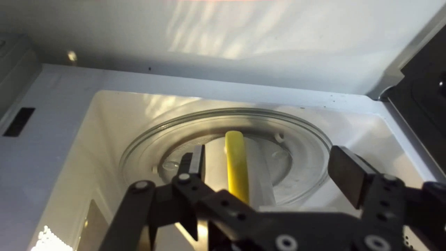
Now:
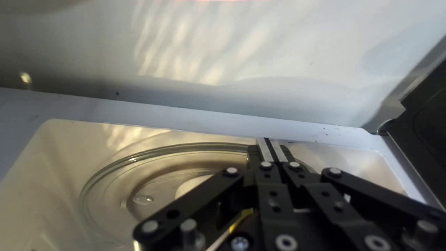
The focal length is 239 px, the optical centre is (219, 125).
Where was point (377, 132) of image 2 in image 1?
[379, 99]
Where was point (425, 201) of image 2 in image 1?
[418, 154]
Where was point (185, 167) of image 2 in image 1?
[209, 132]
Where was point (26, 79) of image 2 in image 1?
[72, 57]
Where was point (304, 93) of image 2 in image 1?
[314, 64]
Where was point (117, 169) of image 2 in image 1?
[152, 136]
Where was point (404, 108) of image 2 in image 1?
[403, 76]
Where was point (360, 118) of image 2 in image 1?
[364, 86]
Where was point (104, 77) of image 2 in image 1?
[138, 54]
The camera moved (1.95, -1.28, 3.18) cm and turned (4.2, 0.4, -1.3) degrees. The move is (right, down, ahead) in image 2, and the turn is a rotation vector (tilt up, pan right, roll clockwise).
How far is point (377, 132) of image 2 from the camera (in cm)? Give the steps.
Match in image 1: (379, 99)
Lens distortion: small
Corrected for the turn = (379, 99) rotated by (-4.2, -0.4, 1.3) degrees = (376, 120)
Parallax in y = 120 - 132 = -12 px
Pixels from centre = 120 - 125 = -5 px
Depth = (focal length × move down - pixels from centre × move ahead) / parallax = (239 × (-1.28) - (-5) × 3.18) / (-12) = (-305.92 - (-15.9)) / (-12) = -290.02 / (-12) = 24.2 cm
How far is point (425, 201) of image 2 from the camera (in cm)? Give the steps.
Match in image 1: (418, 154)
Lens distortion: small
Corrected for the turn = (418, 154) rotated by (-4.2, -0.4, 1.3) degrees = (417, 176)
Parallax in y = 176 - 201 = -25 px
Pixels from centre = 176 - 125 = 51 px
Depth = (focal length × move down - pixels from centre × move ahead) / parallax = (239 × (-1.28) - 51 × 3.18) / (-25) = (-305.92 - 162.18) / (-25) = -468.1 / (-25) = 18.7 cm
